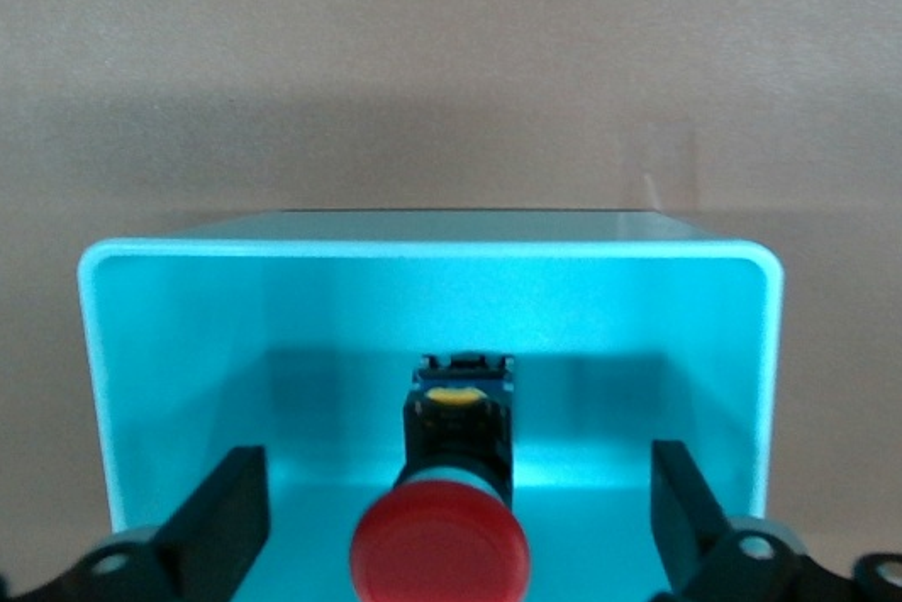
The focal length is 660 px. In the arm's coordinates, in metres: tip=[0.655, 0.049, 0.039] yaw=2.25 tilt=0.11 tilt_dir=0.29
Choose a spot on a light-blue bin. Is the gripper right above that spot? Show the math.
Light-blue bin: at (128, 358)
Where the gripper would land: (462, 459)
Offset right in the image ≈ -0.074 m
Offset up in the image ≈ 0.033 m
Image right, in the arm's axes = (cos(yaw), sin(yaw)) = (cos(2.25), sin(2.25)) = (-0.628, 0.778)
Image up, in the arm's axes = (-sin(yaw), cos(yaw)) = (-0.778, -0.628)
Move = offset right · image right + offset up · image up = -0.074 · (-0.628, 0.778) + 0.033 · (-0.778, -0.628) = (0.021, -0.078) m
Goal = tip + move = (0.655, 0.049) + (0.021, -0.078) = (0.676, -0.029) m
Length of the move = √(0.021² + (-0.078)²) = 0.081 m
Lined up (within 0.02 m)? 0.081 ≥ 0.02, so no
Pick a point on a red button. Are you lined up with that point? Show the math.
Red button: at (443, 550)
Where the gripper would land: (462, 459)
Offset right in the image ≈ -0.002 m
Offset up in the image ≈ -0.007 m
Image right, in the arm's axes = (cos(yaw), sin(yaw)) = (cos(2.25), sin(2.25)) = (-0.628, 0.778)
Image up, in the arm's axes = (-sin(yaw), cos(yaw)) = (-0.778, -0.628)
Move = offset right · image right + offset up · image up = -0.002 · (-0.628, 0.778) + (-0.007) · (-0.778, -0.628) = (0.007, 0.003) m
Goal = tip + move = (0.655, 0.049) + (0.007, 0.003) = (0.662, 0.052) m
Length of the move = √(0.007² + 0.003²) = 0.008 m
Lined up (within 0.02 m)? 0.008 < 0.02, so yes
